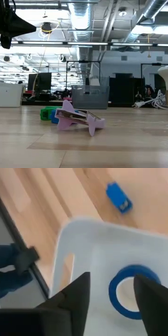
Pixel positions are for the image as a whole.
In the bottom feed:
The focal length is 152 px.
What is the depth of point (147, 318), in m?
0.084
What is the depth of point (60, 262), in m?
0.154
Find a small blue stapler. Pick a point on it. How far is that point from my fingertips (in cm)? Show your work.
Where the fingertips would meet: at (113, 278), depth ≈ 10.9 cm
Small blue stapler: at (117, 198), depth ≈ 17.8 cm
Forward = object depth − fingertip depth = 17.8 − 10.9 = 6.9 cm
Right of the fingertips ≈ 1.2 cm
Down from the fingertips ≈ -8.3 cm
Straight-line distance = √(forward² + right² + down²) = √(6.9² + 1.2² + (-8.3)²) = 10.9 cm
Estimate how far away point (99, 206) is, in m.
0.210
